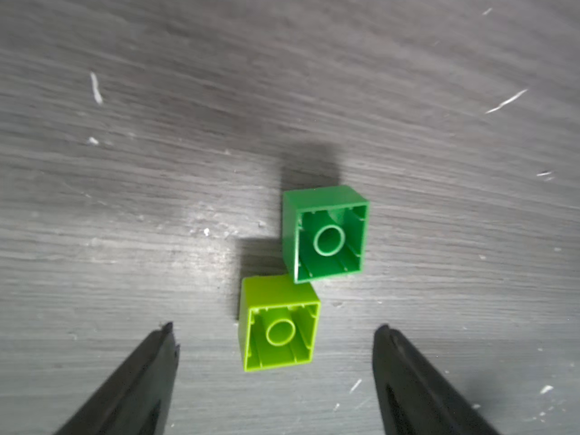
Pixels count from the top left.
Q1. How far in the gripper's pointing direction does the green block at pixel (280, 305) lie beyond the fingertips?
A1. 2.7 centimetres

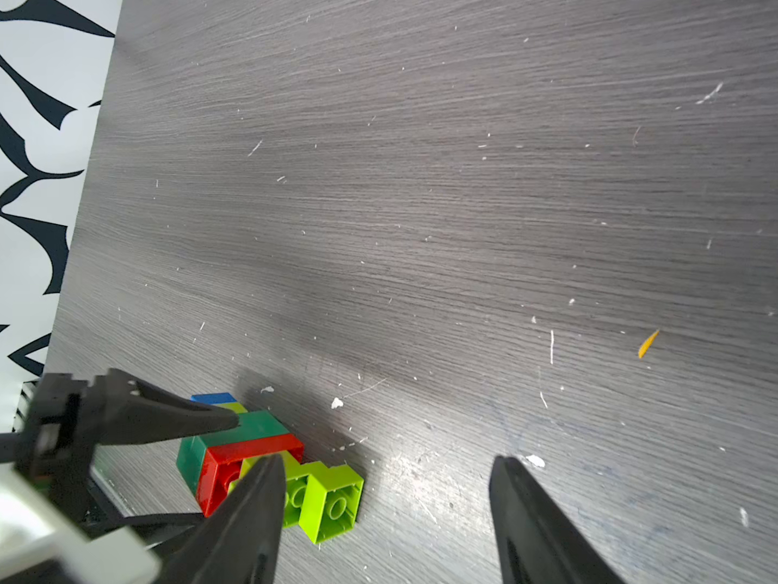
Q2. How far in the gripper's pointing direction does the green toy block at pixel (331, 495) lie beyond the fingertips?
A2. 8.3 centimetres

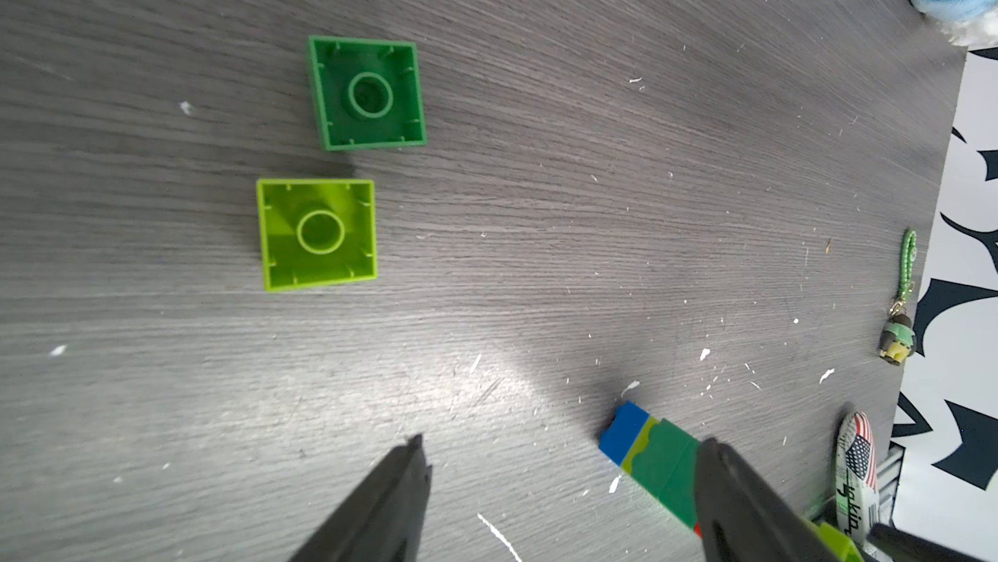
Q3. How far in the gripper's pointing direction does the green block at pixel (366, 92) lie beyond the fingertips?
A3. 8.1 centimetres

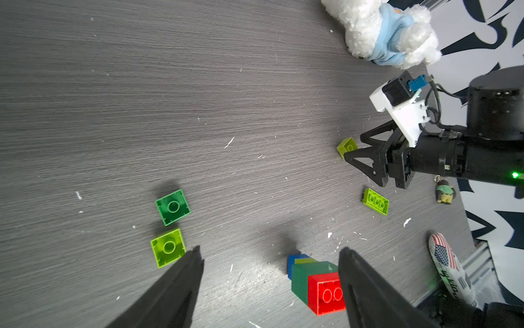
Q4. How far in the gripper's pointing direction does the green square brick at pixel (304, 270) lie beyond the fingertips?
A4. 8.7 centimetres

